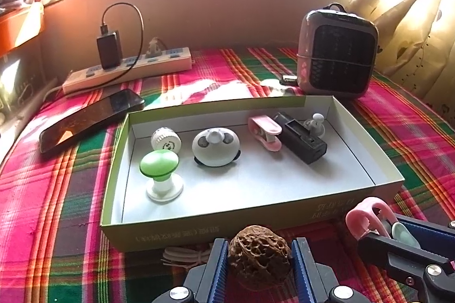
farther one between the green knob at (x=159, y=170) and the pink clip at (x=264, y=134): The pink clip
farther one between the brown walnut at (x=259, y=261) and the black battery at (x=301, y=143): The black battery
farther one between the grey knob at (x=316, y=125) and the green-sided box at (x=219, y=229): The grey knob
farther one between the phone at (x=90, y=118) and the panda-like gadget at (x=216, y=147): The phone
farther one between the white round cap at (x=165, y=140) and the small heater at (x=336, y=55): The small heater
